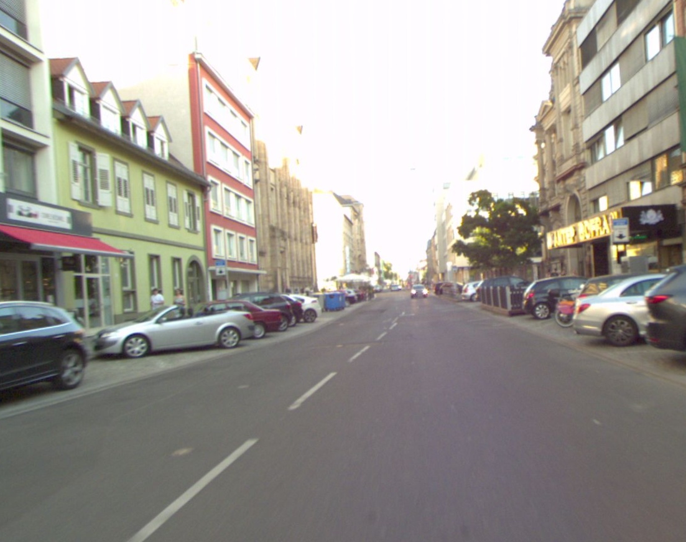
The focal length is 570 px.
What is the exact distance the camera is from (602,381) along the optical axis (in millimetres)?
8505

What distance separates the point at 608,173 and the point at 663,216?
9038 millimetres

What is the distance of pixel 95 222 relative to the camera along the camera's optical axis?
2320 centimetres

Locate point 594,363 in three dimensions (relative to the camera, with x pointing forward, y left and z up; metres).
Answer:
(10.47, -4.96, -1.80)

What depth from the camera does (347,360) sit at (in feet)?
42.0

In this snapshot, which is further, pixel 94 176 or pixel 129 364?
pixel 94 176

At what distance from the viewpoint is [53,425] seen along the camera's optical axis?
853cm

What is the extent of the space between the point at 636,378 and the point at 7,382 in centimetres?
992

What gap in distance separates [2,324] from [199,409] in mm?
3650

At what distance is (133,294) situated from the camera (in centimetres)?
2596

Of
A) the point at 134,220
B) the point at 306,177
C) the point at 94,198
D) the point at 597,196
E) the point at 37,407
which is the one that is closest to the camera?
the point at 37,407

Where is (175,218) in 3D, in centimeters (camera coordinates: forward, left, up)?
(3067, 835, 264)

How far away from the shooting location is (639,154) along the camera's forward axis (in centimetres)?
2541

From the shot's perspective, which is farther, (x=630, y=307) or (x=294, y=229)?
(x=294, y=229)

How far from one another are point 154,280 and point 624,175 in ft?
78.7

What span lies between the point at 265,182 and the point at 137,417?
141ft

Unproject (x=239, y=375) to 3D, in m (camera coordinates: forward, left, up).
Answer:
(12.11, 2.06, -2.19)

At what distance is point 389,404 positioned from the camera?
7871mm

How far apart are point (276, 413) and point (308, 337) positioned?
12.7m

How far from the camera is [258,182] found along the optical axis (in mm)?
50120

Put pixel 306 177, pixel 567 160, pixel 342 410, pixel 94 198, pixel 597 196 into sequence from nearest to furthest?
pixel 342 410 → pixel 94 198 → pixel 597 196 → pixel 567 160 → pixel 306 177

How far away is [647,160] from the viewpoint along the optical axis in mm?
24628

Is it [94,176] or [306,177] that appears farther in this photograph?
[306,177]
